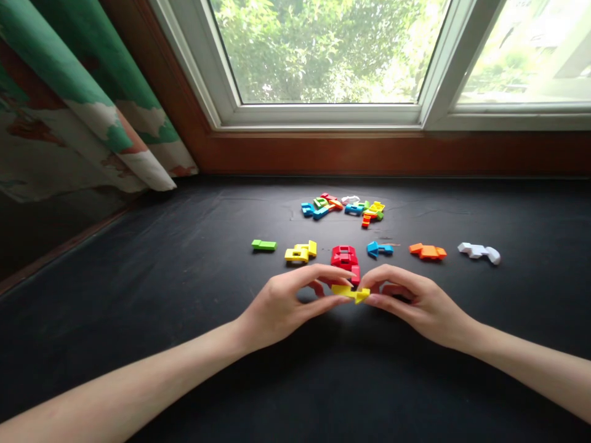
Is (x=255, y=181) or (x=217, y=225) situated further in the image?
(x=255, y=181)

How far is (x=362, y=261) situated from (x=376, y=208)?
0.522 feet

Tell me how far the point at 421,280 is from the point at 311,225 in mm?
233

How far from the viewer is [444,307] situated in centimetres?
16.6

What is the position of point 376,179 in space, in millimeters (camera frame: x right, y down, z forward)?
(236, -162, 527)

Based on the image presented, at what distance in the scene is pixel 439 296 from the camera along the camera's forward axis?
0.171 meters

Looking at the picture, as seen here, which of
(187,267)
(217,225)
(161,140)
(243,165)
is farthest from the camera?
(243,165)

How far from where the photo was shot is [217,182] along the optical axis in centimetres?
59.8

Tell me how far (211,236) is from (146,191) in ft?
0.972

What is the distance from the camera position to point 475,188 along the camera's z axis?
0.440 metres

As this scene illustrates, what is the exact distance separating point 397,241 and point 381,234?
1.31 inches

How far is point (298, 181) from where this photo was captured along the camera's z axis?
56.1 centimetres

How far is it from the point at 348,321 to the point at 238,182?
1.718ft

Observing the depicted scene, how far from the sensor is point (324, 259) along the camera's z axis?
31.2 centimetres

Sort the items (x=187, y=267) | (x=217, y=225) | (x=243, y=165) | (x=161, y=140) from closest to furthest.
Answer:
(x=187, y=267)
(x=217, y=225)
(x=161, y=140)
(x=243, y=165)

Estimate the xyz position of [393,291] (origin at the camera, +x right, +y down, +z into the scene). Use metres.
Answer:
(0.126, 0.120, 0.231)

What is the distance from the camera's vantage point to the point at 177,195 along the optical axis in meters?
0.534

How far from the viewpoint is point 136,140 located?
415mm

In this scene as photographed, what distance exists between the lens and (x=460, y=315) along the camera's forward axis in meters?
0.164

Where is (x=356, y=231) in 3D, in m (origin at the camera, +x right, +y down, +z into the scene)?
(0.118, 0.024, 0.355)

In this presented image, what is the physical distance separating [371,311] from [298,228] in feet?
0.710

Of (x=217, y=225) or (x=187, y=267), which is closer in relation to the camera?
(x=187, y=267)
